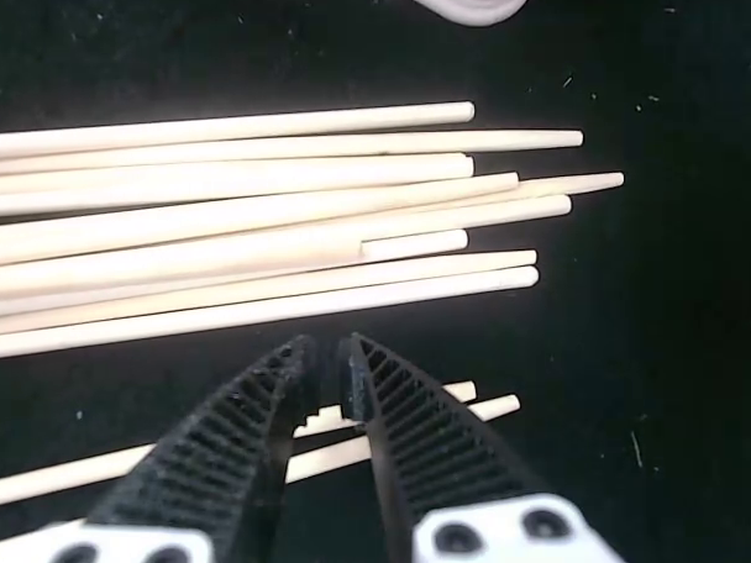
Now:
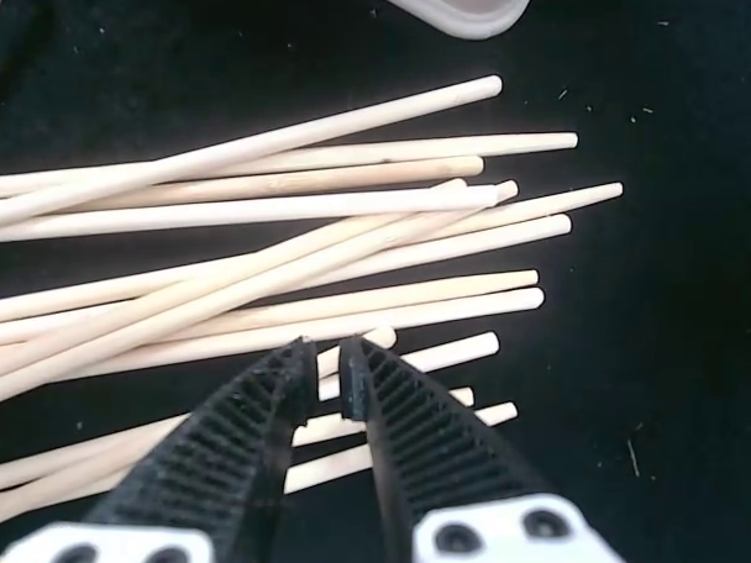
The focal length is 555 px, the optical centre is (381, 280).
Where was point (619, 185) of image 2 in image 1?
[620, 175]
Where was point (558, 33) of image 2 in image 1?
[562, 21]
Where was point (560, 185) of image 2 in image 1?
[560, 170]
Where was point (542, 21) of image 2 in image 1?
[546, 9]
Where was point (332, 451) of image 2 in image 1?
[332, 441]
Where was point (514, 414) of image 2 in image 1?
[516, 406]
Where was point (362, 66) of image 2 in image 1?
[363, 52]
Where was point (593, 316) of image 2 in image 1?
[596, 306]
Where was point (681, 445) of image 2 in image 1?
[684, 437]
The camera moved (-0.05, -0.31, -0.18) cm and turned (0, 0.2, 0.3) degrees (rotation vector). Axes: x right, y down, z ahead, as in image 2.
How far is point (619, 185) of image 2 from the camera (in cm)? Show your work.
Match in image 1: (620, 175)
Lens distortion: small
With the camera's turn undone = (620, 175) rotated by (0, -0.2, -0.3) degrees = (617, 174)
Shift in y = 174 - 185 = -11 px
Pixels from centre = 174 - 280 = -106 px
Depth = (focal length × move down - pixels from centre × move ahead) / shift = (555 × (-0.31) - (-106) × (-0.18)) / (-11) = (-172.05 - 19.08) / (-11) = -191.13 / (-11) = 17.4 cm
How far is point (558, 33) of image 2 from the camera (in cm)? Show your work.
Match in image 1: (562, 21)
Lens distortion: small
With the camera's turn undone = (562, 21) rotated by (0, -0.2, -0.3) degrees = (559, 20)
Shift in y = 20 - 33 = -13 px
Pixels from centre = 20 - 280 = -260 px
Depth = (focal length × move down - pixels from centre × move ahead) / shift = (555 × (-0.31) - (-260) × (-0.18)) / (-13) = (-172.05 - 46.8) / (-13) = -218.85 / (-13) = 16.8 cm
